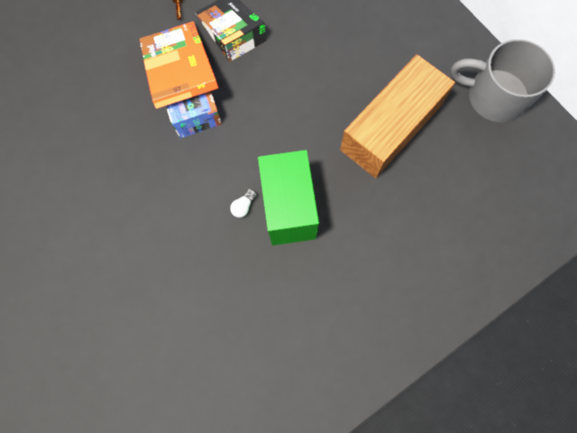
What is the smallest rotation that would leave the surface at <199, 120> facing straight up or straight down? 89 deg.
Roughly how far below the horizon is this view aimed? 75 deg.
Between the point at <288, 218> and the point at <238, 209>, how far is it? 87 mm.
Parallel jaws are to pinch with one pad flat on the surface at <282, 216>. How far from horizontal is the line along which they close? 90 deg.
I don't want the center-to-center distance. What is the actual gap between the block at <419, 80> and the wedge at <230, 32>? 179 mm.
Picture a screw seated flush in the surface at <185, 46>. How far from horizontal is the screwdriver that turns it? 67 deg.
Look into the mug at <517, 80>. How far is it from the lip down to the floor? 62 mm.
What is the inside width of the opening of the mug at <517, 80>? 72 mm.
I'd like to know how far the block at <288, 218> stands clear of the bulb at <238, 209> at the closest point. 10 mm.
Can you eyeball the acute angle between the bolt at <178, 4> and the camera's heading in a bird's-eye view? 3 deg.
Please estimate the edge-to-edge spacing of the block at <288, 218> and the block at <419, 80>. 55 mm.
